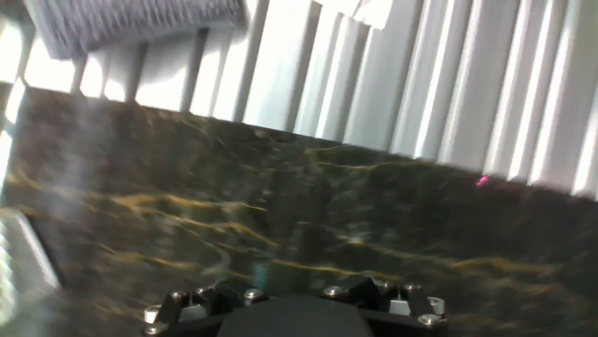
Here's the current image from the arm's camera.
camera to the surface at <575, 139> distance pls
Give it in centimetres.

37.4

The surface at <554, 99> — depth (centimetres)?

37.0

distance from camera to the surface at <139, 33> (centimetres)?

31.2

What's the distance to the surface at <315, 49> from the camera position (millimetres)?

335

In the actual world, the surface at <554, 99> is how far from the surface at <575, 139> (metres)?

0.040

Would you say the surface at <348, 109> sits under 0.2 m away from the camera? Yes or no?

No.

